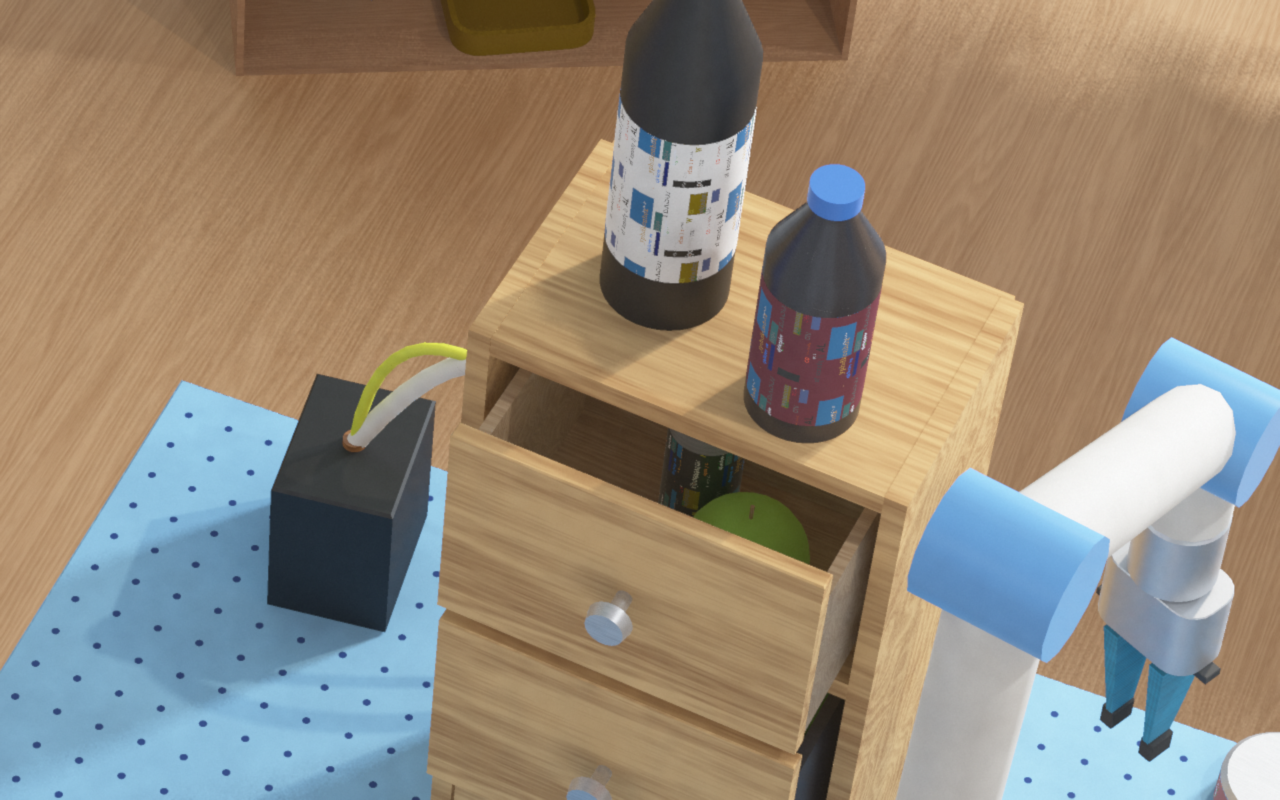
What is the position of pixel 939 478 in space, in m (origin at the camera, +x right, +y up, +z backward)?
(0.171, -0.045, -2.520)

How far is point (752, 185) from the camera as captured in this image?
4.500m

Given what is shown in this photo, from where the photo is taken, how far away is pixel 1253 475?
235.8cm

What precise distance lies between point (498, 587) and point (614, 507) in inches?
4.99

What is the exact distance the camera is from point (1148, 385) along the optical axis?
7.694 ft

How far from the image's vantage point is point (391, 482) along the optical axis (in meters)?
2.960

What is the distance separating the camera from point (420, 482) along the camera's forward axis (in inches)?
119.34

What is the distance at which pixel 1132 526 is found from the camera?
7.113 ft

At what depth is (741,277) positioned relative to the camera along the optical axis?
8.409 ft

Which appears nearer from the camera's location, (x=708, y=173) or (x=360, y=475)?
(x=708, y=173)

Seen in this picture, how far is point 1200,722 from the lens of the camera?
13.387 feet

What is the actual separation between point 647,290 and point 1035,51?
7.291 ft

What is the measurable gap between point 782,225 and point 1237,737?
1.779m

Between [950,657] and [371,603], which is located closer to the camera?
[950,657]

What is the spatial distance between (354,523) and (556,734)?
1.196ft

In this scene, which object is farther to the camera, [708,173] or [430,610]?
[430,610]

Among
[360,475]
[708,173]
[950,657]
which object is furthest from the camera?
[360,475]

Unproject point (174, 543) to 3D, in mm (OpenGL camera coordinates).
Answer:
(-324, -100, -3070)

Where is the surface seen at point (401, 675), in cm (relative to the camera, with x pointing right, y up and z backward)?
(-16.3, -18.8, -300.9)

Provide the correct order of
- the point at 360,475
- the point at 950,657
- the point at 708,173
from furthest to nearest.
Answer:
the point at 360,475 > the point at 708,173 > the point at 950,657

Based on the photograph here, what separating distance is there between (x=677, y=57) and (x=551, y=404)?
0.317 m

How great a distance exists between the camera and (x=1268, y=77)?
467.3 cm

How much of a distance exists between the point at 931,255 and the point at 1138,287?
211mm
